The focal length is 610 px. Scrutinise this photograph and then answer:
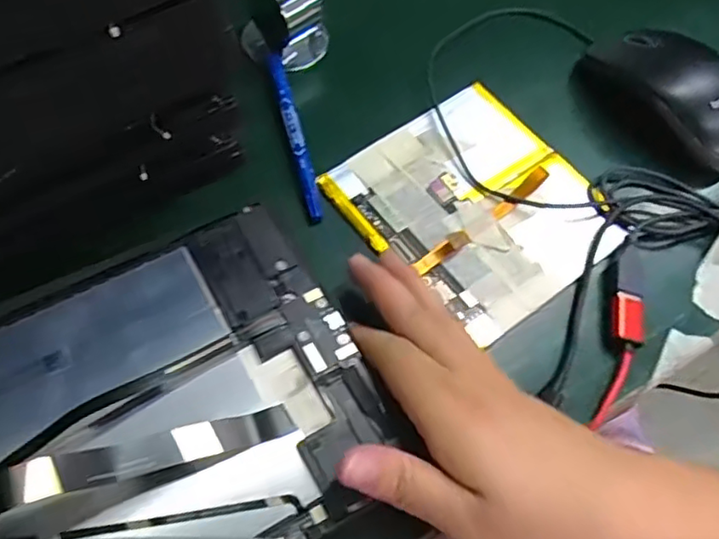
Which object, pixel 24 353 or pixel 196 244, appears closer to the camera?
pixel 24 353

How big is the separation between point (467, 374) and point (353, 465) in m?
0.059

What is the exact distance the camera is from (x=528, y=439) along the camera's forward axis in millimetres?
232

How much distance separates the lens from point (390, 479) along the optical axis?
22.7cm

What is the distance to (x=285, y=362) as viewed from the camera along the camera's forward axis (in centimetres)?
26.9

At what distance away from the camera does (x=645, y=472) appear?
23.5 centimetres

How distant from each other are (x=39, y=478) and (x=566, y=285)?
0.259m

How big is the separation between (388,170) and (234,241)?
104 mm

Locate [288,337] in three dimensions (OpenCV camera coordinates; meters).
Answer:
(-0.032, 0.031, 0.274)

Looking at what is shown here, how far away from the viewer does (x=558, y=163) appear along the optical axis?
0.358m

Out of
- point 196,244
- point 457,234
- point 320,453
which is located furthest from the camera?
point 457,234

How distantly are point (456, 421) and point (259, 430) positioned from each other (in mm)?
82

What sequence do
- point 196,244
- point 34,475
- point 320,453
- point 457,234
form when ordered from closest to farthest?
point 34,475
point 320,453
point 196,244
point 457,234

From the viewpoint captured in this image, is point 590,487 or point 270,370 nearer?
point 590,487

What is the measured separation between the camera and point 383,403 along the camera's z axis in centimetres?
26.5

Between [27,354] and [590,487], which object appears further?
[27,354]

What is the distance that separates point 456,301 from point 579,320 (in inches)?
2.59

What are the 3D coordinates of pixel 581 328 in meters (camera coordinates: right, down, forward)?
(0.114, 0.031, 0.322)

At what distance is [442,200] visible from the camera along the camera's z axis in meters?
0.341

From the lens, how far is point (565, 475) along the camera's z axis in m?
0.223

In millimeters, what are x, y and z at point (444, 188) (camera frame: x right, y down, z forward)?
(47, -46, 345)

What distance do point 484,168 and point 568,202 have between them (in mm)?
50

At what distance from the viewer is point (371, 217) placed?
0.332 metres
